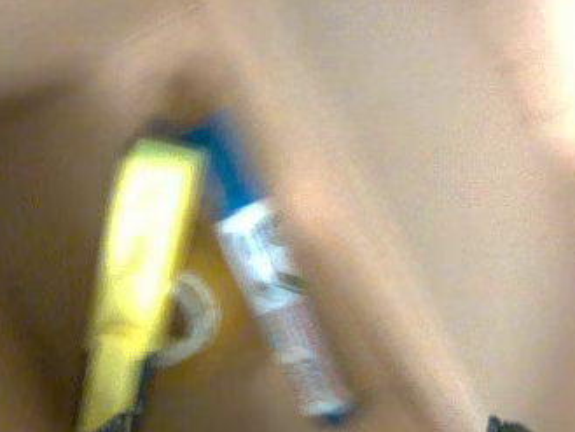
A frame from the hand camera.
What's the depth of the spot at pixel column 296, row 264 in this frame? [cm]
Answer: 24.4 cm
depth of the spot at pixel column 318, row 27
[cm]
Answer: 23.7 cm
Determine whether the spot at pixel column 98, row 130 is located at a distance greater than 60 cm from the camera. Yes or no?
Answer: No
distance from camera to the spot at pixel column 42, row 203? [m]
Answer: 0.235 m
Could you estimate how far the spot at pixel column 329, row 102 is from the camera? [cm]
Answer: 24.0 cm
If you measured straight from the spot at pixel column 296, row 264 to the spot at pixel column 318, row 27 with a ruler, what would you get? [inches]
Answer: 3.9 in
